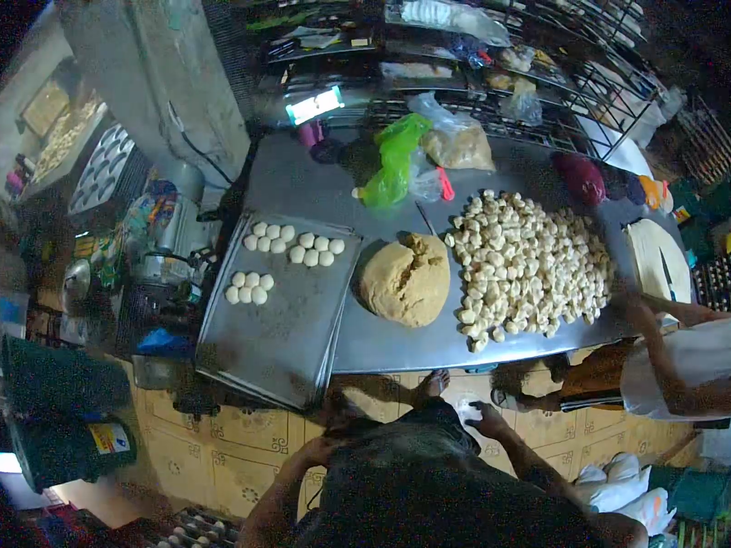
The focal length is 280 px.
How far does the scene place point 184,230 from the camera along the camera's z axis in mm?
667

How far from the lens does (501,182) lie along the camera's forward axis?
32.50 inches

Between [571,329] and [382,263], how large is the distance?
585 mm

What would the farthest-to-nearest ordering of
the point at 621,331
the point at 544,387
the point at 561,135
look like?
the point at 544,387, the point at 561,135, the point at 621,331

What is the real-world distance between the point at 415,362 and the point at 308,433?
0.955m

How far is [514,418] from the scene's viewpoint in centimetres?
118.8

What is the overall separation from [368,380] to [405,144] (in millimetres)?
1102

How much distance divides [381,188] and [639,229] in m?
1.078

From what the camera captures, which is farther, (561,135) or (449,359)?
(561,135)

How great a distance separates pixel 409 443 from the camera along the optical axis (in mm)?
429

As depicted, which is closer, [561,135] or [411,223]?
[411,223]

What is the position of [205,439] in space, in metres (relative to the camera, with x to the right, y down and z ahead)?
(-0.953, 0.956, 1.235)

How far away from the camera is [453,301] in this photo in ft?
2.324

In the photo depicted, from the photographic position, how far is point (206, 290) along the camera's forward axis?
76.0 centimetres

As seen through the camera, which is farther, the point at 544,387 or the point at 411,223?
the point at 544,387

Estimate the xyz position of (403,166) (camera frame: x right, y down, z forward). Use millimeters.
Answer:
(101, -297, 728)

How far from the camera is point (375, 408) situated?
1.337m

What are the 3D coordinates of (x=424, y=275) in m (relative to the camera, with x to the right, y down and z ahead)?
(0.140, 0.003, 0.659)

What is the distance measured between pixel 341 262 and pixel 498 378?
1.183 m

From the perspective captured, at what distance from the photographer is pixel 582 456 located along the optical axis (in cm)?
105.1

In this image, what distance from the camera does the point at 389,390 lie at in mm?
1344

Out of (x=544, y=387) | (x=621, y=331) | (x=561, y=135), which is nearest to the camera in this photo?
(x=621, y=331)

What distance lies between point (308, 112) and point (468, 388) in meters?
1.406
